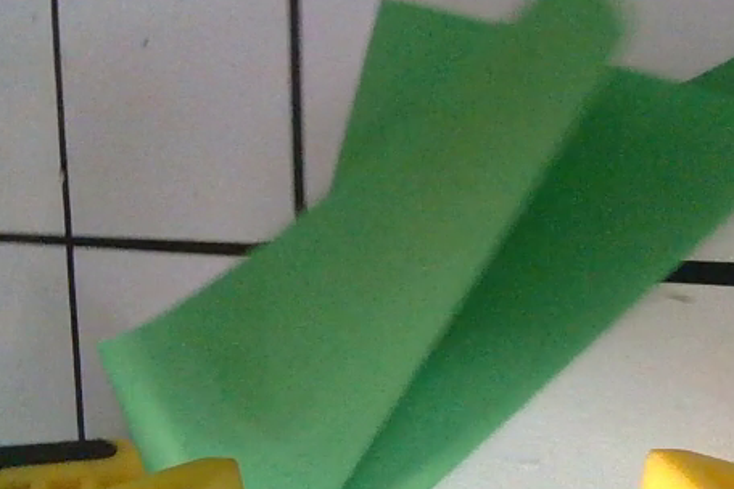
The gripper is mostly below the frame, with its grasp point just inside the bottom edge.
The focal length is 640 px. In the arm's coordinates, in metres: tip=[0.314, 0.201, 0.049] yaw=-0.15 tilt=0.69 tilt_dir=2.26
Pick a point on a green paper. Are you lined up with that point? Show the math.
Green paper: at (523, 182)
Where the gripper would land if lowered vertically: (537, 421)
Error right in the image ≈ 0.000 m
Error up in the image ≈ 0.047 m
Image right, in the arm's axes = (cos(yaw), sin(yaw)) = (cos(-0.15), sin(-0.15)) = (0.989, -0.149)
Image up, in the arm's axes = (-sin(yaw), cos(yaw)) = (0.149, 0.989)
Move = error right × image right + error up × image up = 0.000 × (0.989, -0.149) + 0.047 × (0.149, 0.989) = (0.007, 0.046) m
New position = tip + move = (0.314, 0.201) + (0.007, 0.046) = (0.321, 0.247) m
Distance to move = √(0.007² + 0.046²) = 0.047 m
Lined up (within 0.02 m)? 0.047 ≥ 0.02, so no
